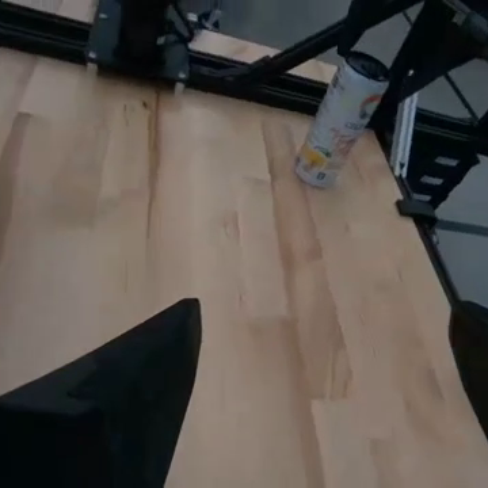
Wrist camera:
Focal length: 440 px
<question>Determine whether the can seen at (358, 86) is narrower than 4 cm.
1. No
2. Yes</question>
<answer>1.</answer>
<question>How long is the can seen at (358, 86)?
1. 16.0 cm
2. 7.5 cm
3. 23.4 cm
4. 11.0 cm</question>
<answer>1.</answer>
